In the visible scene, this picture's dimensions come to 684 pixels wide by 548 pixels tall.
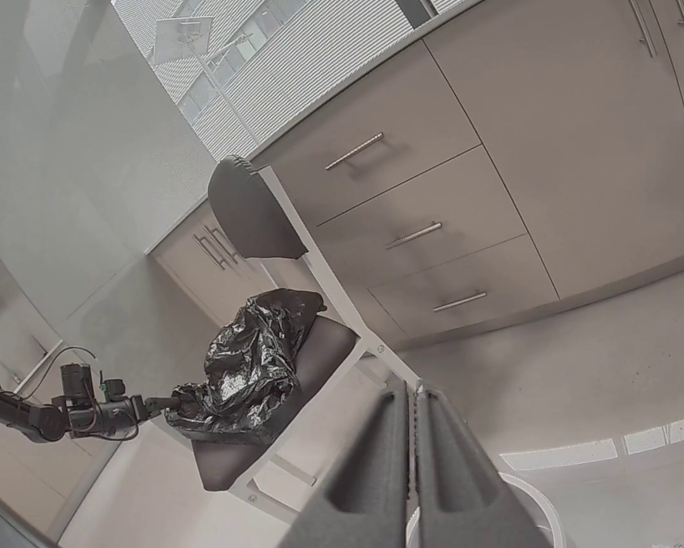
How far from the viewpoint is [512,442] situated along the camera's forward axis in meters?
0.65

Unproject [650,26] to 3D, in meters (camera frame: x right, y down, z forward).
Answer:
(0.470, -0.369, 0.270)

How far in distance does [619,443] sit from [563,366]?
9.40 inches

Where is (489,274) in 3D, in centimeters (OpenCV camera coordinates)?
(34.3, 1.0, 72.1)

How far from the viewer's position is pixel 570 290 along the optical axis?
0.66m

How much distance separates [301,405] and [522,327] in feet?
2.15

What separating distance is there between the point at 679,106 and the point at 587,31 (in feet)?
0.72

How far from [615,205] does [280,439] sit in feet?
2.45

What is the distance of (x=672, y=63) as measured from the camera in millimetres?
286

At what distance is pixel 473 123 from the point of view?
0.51 metres

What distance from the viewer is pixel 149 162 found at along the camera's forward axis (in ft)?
4.24

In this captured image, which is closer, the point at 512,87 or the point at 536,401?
the point at 512,87

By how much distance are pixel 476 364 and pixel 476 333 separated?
118 mm

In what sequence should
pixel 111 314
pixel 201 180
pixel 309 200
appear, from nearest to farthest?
pixel 309 200
pixel 111 314
pixel 201 180

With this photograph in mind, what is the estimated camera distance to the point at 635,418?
0.48 metres

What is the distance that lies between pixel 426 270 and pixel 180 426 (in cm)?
62.4

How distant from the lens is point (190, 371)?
4.144 feet

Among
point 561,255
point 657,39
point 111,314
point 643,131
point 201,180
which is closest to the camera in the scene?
point 657,39

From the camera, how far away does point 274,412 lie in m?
0.51

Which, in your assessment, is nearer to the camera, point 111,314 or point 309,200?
point 309,200

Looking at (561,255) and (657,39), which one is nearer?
(657,39)

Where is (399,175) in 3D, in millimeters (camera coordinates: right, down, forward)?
(116, -199, 639)

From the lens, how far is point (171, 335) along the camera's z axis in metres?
1.24
